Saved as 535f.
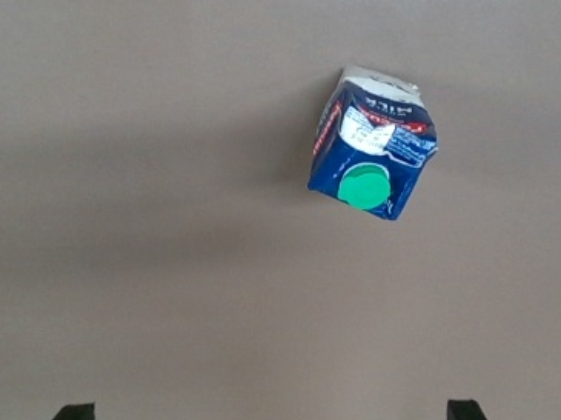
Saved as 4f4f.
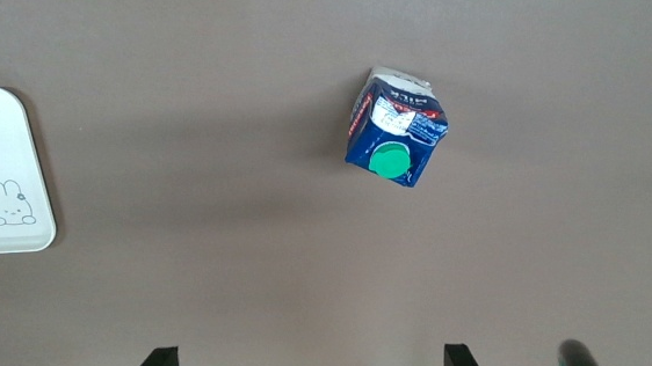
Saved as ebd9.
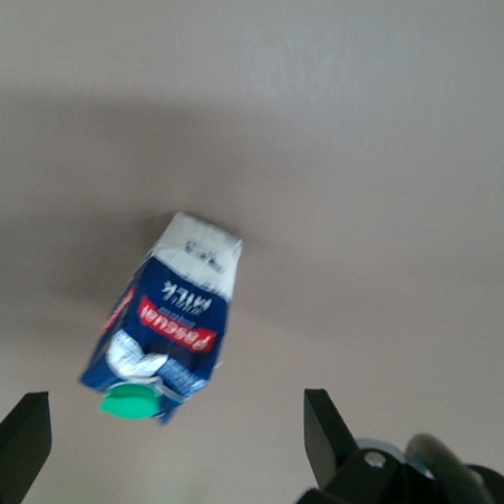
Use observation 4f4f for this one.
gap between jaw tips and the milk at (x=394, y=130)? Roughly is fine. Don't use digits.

twenty-three centimetres

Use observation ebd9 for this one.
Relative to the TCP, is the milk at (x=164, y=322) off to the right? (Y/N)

N

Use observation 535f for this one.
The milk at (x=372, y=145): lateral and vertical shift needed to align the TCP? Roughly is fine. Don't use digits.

right by five centimetres / up by seven centimetres

